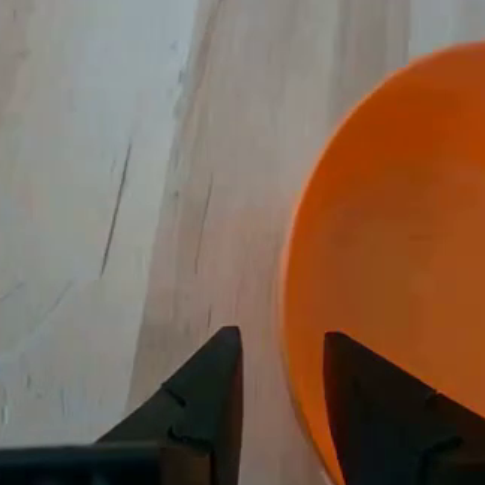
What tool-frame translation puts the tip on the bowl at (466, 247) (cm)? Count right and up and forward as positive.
[5.4, 1.3, 3.7]

